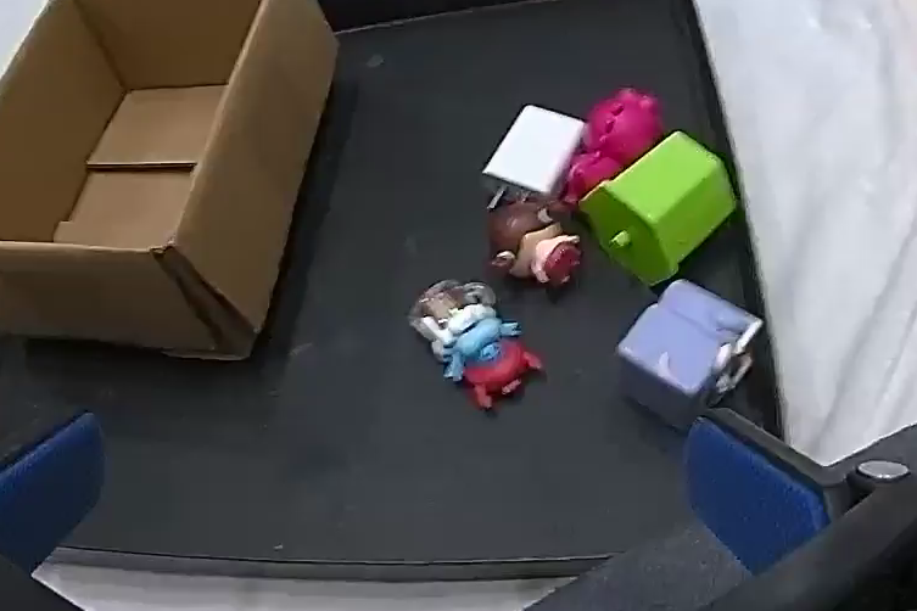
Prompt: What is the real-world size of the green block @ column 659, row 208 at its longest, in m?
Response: 0.063 m

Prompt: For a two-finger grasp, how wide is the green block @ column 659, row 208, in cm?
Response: 4.5 cm

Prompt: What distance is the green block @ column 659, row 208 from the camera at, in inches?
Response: 14.4 in

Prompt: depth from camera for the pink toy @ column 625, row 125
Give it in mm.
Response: 411 mm

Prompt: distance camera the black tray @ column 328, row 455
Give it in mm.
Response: 386 mm

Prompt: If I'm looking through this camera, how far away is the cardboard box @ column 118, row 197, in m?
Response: 0.504 m

